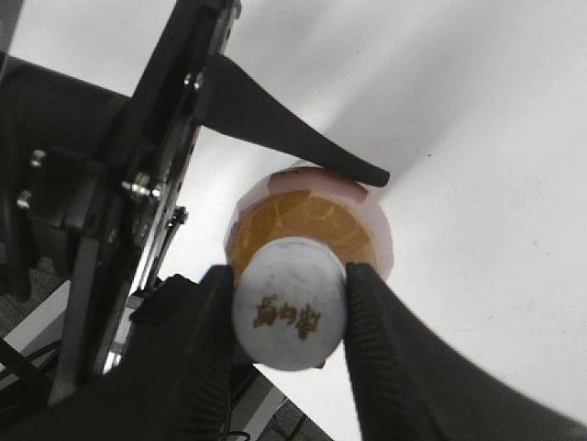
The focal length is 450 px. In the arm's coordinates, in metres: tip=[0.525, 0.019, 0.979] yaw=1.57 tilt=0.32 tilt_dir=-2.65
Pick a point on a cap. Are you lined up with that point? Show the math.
Cap: pixel (288, 313)
Spot straight below the gripper: (291, 297)
Error right in the picture ~ 0.001 m
Error up in the picture ~ 0.002 m
Picture right, in the arm's axes = (cos(yaw), sin(yaw)) = (cos(1.57), sin(1.57)) = (0.001, 1.000)
Picture up, in the arm's axes = (-sin(yaw), cos(yaw)) = (-1.000, 0.001)
Move = error right * picture right + error up * picture up = 0.001 * (0.001, 1.000) + 0.002 * (-1.000, 0.001) = (-0.002, 0.001) m
New position = tip + move = (0.525, 0.019) + (-0.002, 0.001) = (0.523, 0.020) m
Distance to move = sqrt((-0.002)**2 + 0.001**2) = 0.002 m
Lined up (within 0.02 m)? 0.002 < 0.02, so yes
